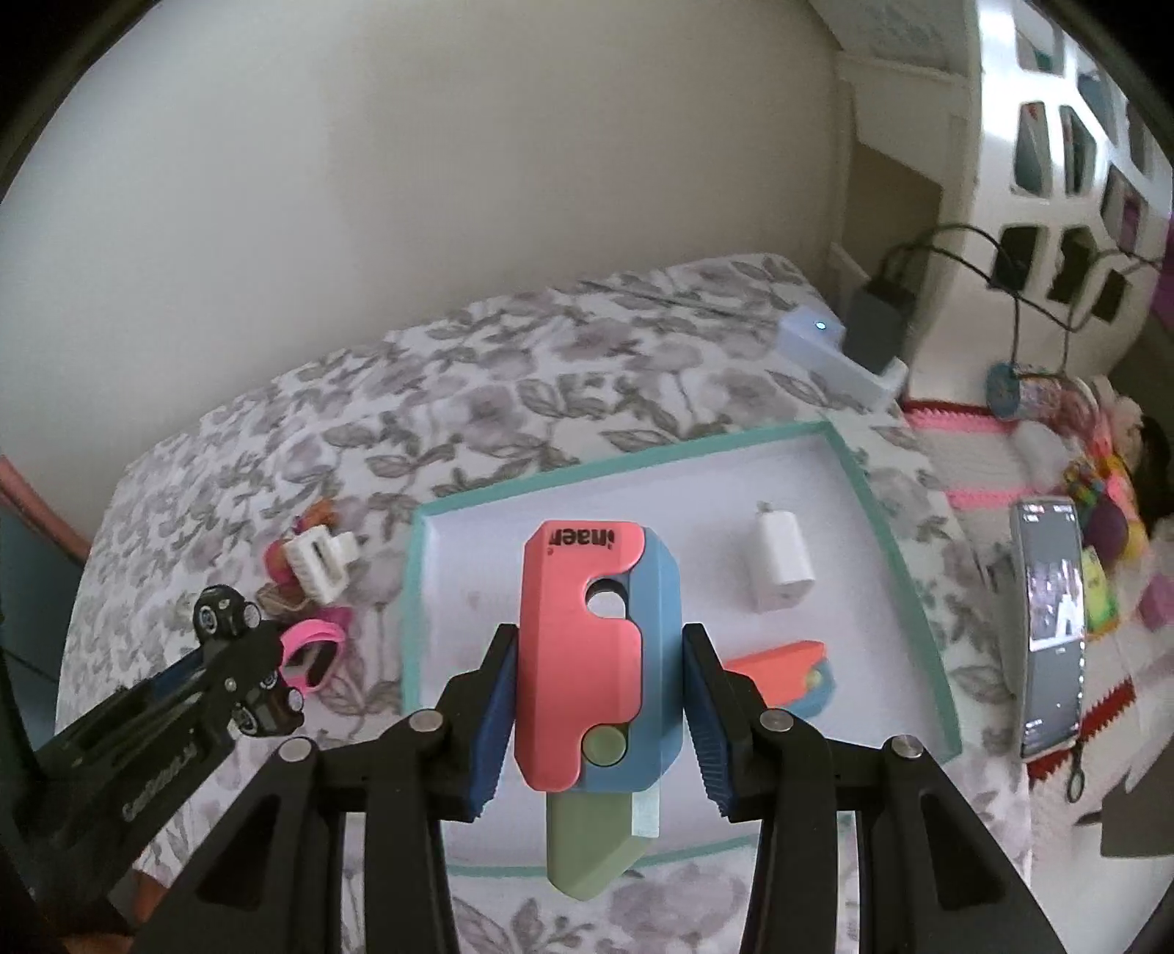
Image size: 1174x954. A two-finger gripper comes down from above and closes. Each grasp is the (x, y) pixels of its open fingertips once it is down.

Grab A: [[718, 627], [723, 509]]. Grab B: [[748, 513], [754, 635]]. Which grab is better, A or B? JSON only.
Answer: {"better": "B", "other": "misses"}

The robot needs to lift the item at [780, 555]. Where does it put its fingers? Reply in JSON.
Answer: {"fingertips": [[721, 544], [821, 608]]}

